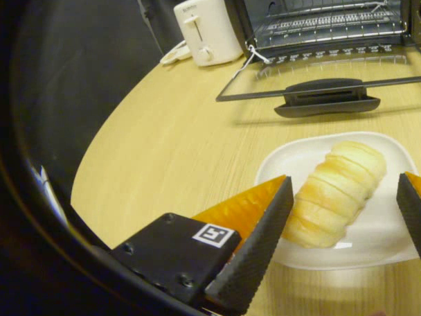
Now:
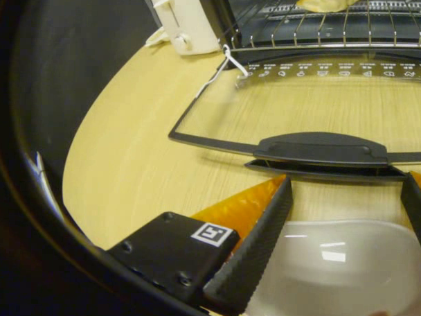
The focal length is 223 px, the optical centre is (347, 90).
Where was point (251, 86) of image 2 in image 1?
[268, 76]
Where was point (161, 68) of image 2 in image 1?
[178, 80]
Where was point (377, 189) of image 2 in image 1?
[363, 119]
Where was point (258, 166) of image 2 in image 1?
[285, 107]
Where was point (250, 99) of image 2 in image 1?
[269, 83]
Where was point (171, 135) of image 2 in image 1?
[217, 99]
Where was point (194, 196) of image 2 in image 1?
[230, 147]
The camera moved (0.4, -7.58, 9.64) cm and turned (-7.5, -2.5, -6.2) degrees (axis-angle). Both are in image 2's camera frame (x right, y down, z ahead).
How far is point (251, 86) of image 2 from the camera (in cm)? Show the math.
In image 1: (268, 76)
Lens distortion: too large to triangulate
Depth by eye ≈ 23.3 cm
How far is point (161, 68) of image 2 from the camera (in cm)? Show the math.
In image 1: (178, 80)
Lens distortion: too large to triangulate
Depth by eye ≈ 29.0 cm
